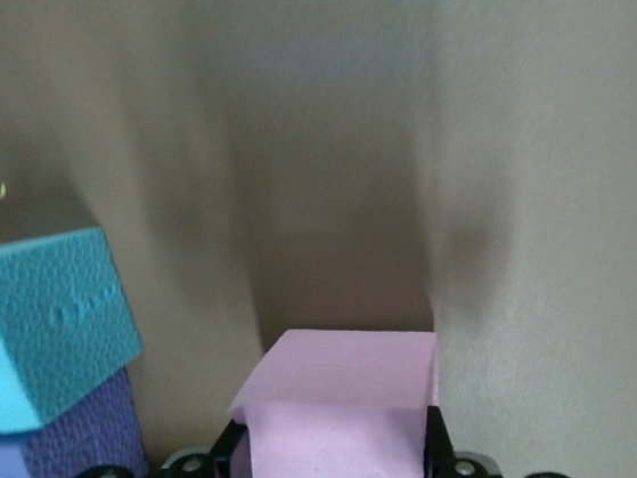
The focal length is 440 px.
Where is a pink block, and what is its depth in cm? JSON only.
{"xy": [333, 405], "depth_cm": 12.5}
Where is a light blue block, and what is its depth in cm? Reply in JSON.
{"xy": [70, 334], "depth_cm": 16.4}
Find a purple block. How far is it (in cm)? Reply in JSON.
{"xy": [97, 434], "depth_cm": 18.8}
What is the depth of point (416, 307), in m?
0.182
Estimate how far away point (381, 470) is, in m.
0.128
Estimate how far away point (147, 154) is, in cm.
17.7
